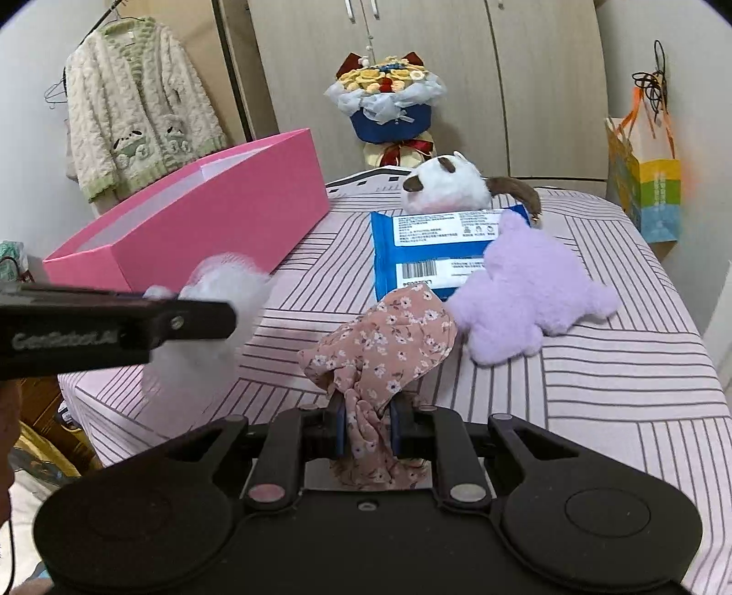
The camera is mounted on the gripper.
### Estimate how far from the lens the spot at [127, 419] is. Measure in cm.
It's about 19.5 cm away.

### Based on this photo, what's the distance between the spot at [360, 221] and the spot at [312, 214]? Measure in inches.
The distance is about 2.2 in.

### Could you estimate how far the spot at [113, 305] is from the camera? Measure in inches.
The depth is 3.2 in.

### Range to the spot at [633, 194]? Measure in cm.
51.0 cm or so.

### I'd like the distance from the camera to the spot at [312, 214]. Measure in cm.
That's 38.1 cm.

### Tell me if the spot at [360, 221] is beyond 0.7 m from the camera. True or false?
False.

